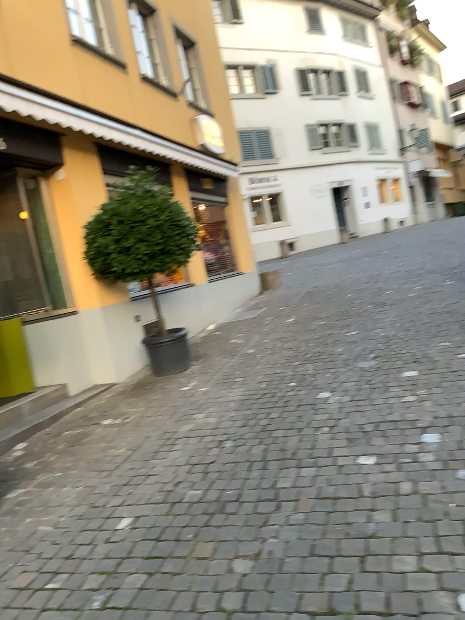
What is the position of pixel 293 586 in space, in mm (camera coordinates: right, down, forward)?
(240, 1103, 2018)

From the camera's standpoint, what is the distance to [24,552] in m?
2.68

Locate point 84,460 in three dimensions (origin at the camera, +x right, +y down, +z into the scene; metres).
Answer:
(-1.06, 1.13, 3.74)

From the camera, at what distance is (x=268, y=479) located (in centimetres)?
289

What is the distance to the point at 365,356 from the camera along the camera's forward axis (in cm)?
492

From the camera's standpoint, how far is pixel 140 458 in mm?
3600

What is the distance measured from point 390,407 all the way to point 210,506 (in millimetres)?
1511

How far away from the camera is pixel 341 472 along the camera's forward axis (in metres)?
2.81

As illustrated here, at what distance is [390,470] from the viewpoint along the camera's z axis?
2.72 m

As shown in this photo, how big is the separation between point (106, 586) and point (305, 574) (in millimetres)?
872

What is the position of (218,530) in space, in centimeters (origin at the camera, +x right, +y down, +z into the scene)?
(-6, 109, 249)

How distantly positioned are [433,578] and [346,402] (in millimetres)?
1979

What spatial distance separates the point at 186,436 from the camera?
12.6 feet

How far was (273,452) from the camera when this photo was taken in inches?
127

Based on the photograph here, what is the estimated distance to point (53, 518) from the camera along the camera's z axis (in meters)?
2.97
